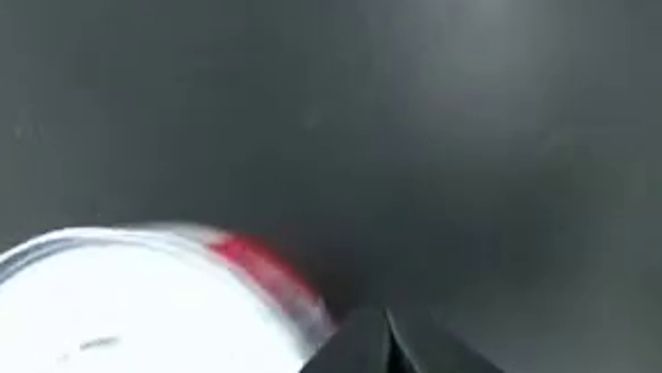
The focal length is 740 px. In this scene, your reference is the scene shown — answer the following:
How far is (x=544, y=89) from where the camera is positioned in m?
0.15

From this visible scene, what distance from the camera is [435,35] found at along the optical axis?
158mm

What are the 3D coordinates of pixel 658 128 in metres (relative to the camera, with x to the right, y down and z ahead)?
(0.067, -0.012, 0.152)

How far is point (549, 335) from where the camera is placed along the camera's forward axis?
0.513 feet

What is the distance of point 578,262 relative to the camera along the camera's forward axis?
0.15m

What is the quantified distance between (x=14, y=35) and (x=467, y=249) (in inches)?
4.54

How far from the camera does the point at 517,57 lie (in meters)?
0.16

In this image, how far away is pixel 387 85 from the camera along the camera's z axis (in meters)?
0.16

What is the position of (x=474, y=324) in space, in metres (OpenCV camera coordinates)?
(0.031, 0.030, 0.159)

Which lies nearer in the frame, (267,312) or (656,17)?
(267,312)

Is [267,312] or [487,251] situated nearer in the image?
[267,312]

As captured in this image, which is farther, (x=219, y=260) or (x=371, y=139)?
(x=371, y=139)

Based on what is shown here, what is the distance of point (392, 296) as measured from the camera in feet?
0.53

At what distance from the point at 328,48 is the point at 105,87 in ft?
0.17

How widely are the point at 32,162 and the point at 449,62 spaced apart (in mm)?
99

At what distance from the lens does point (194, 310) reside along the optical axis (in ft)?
0.43

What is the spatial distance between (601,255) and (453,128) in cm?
4.1

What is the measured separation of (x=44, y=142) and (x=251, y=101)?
2.00 inches

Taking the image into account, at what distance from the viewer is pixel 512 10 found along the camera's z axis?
6.14 inches

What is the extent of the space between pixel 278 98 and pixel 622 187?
0.247 ft

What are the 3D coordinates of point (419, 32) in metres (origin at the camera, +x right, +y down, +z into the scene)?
(0.019, -0.033, 0.159)
